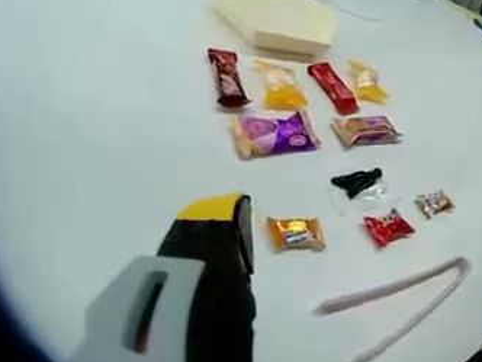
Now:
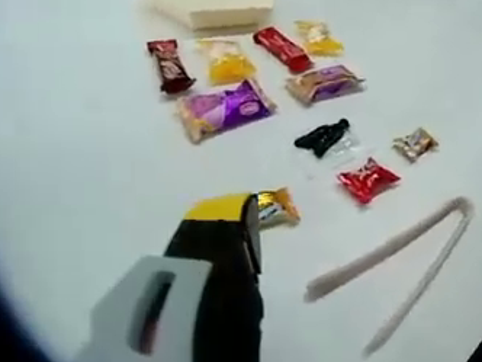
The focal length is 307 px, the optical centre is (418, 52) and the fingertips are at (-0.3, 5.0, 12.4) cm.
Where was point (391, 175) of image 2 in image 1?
[408, 226]
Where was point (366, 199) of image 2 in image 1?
[384, 243]
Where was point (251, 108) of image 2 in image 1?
[299, 140]
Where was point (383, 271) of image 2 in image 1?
[384, 304]
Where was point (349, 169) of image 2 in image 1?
[374, 214]
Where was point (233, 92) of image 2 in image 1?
[285, 121]
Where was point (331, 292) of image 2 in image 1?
[336, 313]
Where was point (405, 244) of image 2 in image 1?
[407, 287]
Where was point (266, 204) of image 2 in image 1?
[300, 230]
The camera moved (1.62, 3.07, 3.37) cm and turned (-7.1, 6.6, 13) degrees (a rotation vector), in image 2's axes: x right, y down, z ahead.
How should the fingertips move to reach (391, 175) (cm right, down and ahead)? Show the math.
In image 1: (408, 226)
Lens distortion: too large to triangulate
Estimated depth ≈ 23.0 cm
Right of the camera ≈ -2.2 cm
Down from the camera ≈ 9.8 cm
From the fingertips = (right, down, depth) − fingertips = (-2.2, 9.8, 23.0) − (-0.3, 5.0, 12.4) = (-1.9, 4.8, 10.6) cm
If I closed now, would that point be between the fingertips? no
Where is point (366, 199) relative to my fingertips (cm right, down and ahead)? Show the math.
In image 1: (384, 243)
Lens distortion: too large to triangulate
Estimated depth ≈ 19.8 cm
Right of the camera ≈ -3.7 cm
Down from the camera ≈ 10.5 cm
From the fingertips = (right, down, depth) − fingertips = (-3.7, 10.5, 19.8) − (-0.3, 5.0, 12.4) = (-3.4, 5.5, 7.4) cm
If I closed now, would that point be between the fingertips? no
